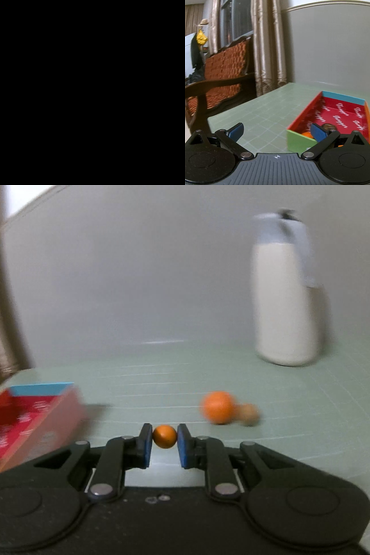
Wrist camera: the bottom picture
1. Which lies at the greater depth: the small brown fruit seen at <249, 414> or the grey lid seen at <270, 229>?
the grey lid
2. From the camera's point of view, is the surface at <108, 227> or the colourful cardboard box seen at <28, 412> farther away?
the surface at <108, 227>
3. Can you tell me which is farther away, the surface at <91, 511> or the small orange fruit seen at <165, 436>?
the small orange fruit seen at <165, 436>
4. depth of the surface at <67, 305>
(Unit: mm)
~517 millimeters
5. Depth of the surface at <176, 228> from the viewer? (Unit: mm)
~399 millimeters
